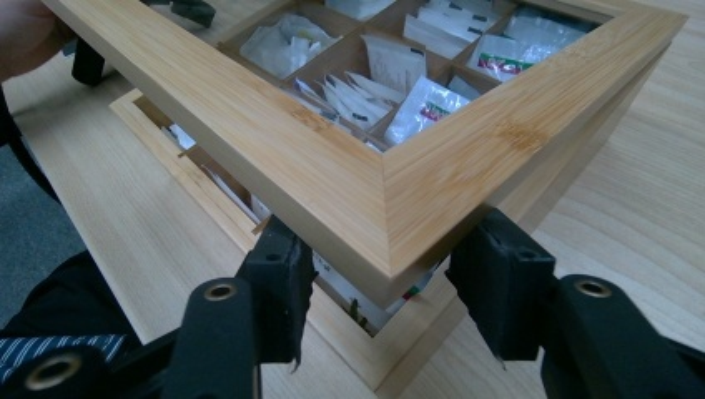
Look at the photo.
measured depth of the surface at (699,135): 240 mm.
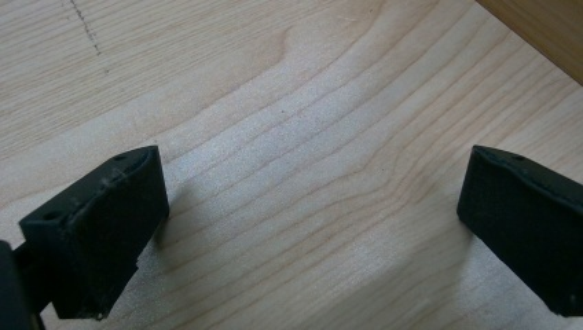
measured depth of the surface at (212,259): 89 mm.
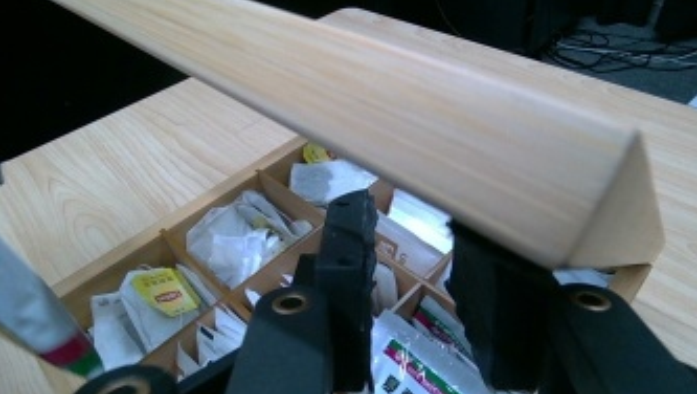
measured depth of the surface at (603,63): 2001 mm.
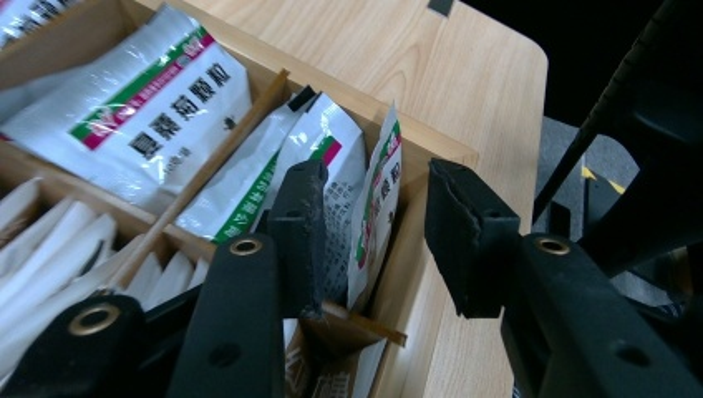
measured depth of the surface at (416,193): 146 mm.
